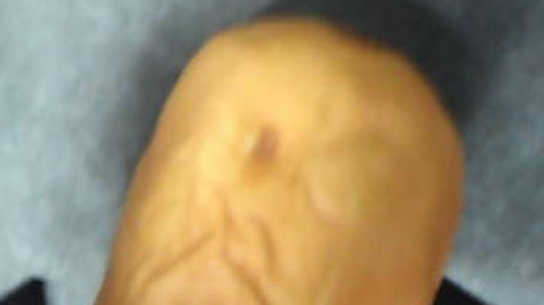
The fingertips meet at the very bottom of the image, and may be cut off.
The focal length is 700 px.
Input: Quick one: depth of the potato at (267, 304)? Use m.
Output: It's 0.096 m away.
